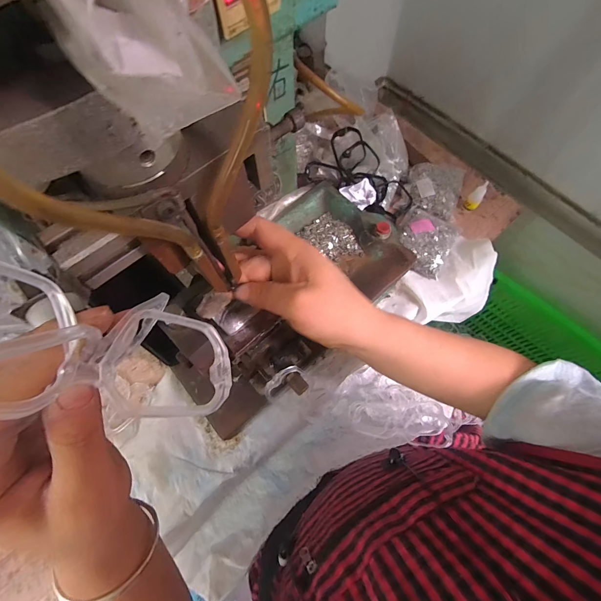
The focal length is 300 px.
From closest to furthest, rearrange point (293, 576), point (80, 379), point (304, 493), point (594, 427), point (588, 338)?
point (80, 379), point (594, 427), point (293, 576), point (304, 493), point (588, 338)

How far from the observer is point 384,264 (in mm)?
464

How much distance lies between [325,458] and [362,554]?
25.5cm

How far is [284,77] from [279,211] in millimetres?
189

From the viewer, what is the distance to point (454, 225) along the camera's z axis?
598mm

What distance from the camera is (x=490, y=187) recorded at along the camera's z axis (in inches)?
29.01

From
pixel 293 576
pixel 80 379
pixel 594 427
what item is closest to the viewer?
pixel 80 379

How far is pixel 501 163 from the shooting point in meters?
1.461

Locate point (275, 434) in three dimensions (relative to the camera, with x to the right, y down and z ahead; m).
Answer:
(-0.036, 0.194, 0.440)

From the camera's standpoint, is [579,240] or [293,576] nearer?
[293,576]

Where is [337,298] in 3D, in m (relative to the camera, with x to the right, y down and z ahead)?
(0.027, -0.001, 0.220)

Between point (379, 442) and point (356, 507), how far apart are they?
0.722ft

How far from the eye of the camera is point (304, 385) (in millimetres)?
377

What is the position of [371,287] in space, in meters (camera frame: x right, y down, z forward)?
(0.105, -0.019, 0.452)

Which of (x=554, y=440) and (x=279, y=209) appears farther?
(x=279, y=209)

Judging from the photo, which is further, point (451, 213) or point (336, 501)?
point (451, 213)

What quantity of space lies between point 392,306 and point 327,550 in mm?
351

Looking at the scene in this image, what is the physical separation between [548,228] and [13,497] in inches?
79.38

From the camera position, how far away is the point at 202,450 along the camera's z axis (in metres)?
0.429

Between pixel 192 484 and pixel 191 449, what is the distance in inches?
1.70

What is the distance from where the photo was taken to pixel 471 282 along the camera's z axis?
0.531 metres

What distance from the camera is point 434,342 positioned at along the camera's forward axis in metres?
0.273

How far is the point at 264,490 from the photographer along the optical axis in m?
0.522
